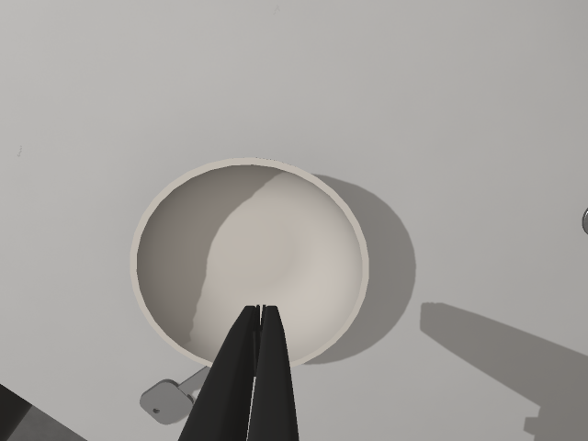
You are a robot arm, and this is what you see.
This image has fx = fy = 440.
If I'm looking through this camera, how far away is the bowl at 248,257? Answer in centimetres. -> about 22.7 centimetres
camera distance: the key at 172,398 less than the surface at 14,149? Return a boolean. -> false
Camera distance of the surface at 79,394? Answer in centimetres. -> about 25.7 centimetres
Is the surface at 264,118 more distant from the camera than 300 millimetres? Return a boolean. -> false
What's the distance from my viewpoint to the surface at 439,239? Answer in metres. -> about 0.231 metres
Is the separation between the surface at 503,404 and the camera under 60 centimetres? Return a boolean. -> true
